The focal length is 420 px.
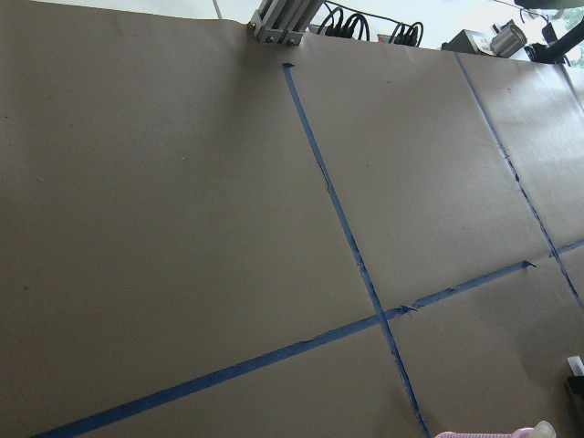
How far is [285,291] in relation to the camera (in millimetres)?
428

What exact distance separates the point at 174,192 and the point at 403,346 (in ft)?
0.971

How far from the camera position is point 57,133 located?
1.252 ft

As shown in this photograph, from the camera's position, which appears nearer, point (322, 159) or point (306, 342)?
point (306, 342)

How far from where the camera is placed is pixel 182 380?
35.1 cm

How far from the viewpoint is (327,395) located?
40.5 centimetres

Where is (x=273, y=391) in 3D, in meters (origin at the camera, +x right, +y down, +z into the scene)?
(-0.017, 0.153, 0.382)

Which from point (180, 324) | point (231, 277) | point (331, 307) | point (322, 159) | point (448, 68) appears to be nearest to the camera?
point (180, 324)

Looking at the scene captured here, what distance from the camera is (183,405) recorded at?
1.128ft

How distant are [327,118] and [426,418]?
0.373m

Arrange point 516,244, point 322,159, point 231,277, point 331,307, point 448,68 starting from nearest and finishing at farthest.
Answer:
point 231,277
point 331,307
point 322,159
point 516,244
point 448,68

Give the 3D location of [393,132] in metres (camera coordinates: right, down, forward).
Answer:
(0.146, -0.127, 0.611)

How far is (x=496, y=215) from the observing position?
2.136 ft

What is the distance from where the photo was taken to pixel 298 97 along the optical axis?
1.795 feet

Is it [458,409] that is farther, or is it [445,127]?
[445,127]

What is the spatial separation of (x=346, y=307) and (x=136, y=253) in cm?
22.1

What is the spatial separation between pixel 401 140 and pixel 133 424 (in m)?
0.485

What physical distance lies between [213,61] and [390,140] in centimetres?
26.3

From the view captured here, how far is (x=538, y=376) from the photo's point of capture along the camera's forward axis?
1.824 feet

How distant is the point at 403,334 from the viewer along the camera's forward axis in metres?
0.477

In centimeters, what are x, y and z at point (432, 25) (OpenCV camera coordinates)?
(33.0, -46.4, 100.1)

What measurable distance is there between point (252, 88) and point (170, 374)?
335 millimetres
